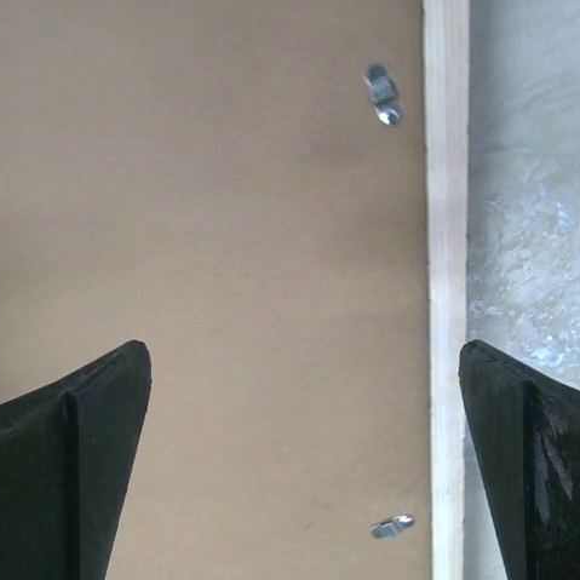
Prompt: Operator check: the small metal clip located at (377, 78) left or right of TCP?
Response: right

Prompt: how far ahead along the gripper direction is the small metal clip located at (377, 78)
Give it in mm.
Response: 112 millimetres

